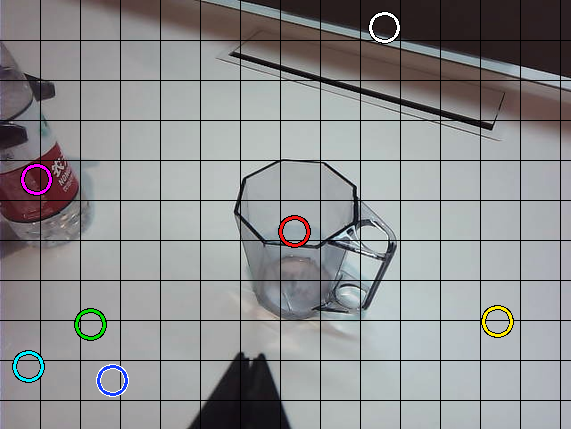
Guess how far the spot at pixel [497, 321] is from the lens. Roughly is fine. about 31cm
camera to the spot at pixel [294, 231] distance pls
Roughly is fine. about 32cm
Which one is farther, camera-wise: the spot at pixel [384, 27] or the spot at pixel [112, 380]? the spot at pixel [384, 27]
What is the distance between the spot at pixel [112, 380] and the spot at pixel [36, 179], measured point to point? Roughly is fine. about 16cm
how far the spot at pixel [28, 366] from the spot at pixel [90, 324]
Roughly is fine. about 5cm
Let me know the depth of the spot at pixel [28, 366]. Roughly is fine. about 29cm
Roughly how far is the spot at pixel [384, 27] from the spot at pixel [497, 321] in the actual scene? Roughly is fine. about 46cm
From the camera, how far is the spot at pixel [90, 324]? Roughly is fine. about 31cm
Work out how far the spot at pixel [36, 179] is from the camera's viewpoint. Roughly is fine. about 30cm
